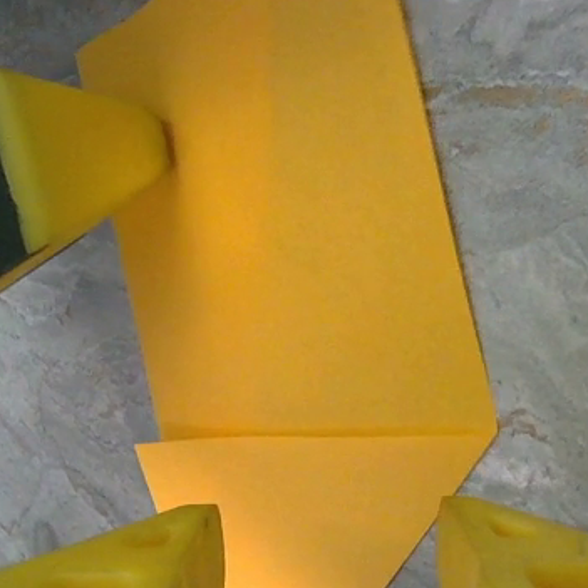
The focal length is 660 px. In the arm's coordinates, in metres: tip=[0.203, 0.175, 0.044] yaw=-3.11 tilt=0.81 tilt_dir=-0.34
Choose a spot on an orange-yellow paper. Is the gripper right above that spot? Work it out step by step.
Orange-yellow paper: pixel (315, 371)
Going straight down, the gripper lands at: (450, 462)
Error right in the picture ≈ -0.031 m
Error up in the picture ≈ 0.011 m
Picture right, in the arm's axes = (cos(yaw), sin(yaw)) = (cos(-3.11), sin(-3.11)) = (-1.000, -0.032)
Picture up, in the arm's axes = (-sin(yaw), cos(yaw)) = (0.032, -1.000)
Move = error right × picture right + error up × picture up = -0.031 × (-1.000, -0.032) + 0.011 × (0.032, -1.000) = (0.031, -0.010) m
Goal = tip + move = (0.203, 0.175) + (0.031, -0.010) = (0.234, 0.165) m
Distance to move = √(0.031² + (-0.010)²) = 0.033 m
Lined up (within 0.02 m)? 0.033 ≥ 0.02, so no
